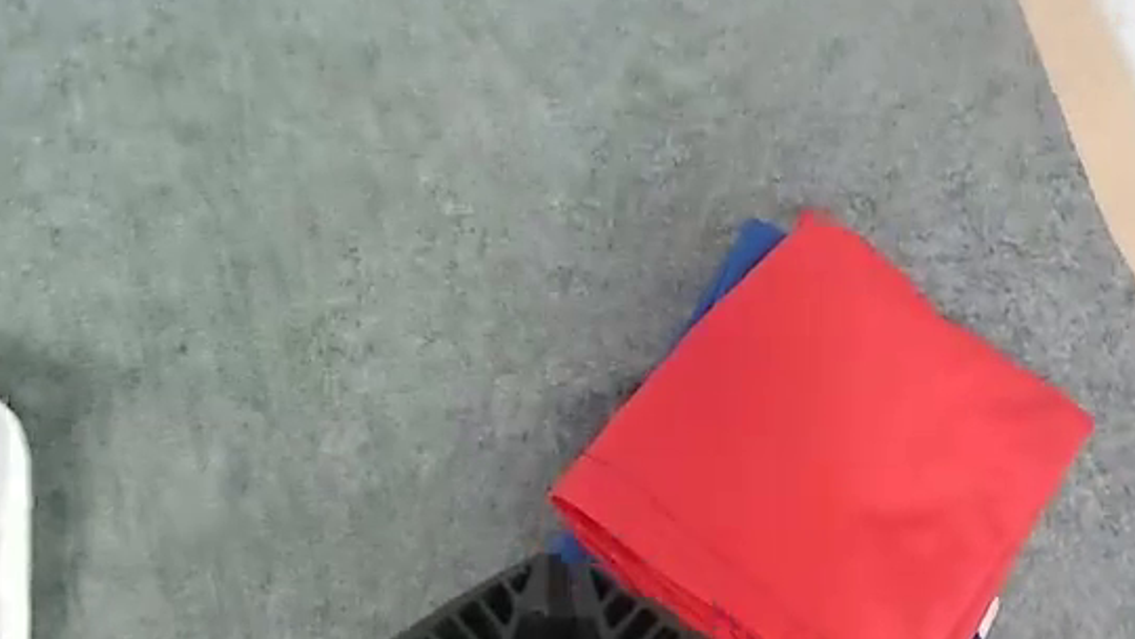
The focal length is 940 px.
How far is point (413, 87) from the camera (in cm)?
37.6
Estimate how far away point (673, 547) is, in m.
0.308
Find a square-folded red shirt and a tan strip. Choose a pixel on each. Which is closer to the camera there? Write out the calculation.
Square-folded red shirt: at (824, 482), depth ≈ 33.4 cm
Tan strip: at (1096, 87), depth ≈ 47.1 cm
Depths: 33.4 < 47.1
Closer: square-folded red shirt
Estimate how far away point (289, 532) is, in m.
0.324
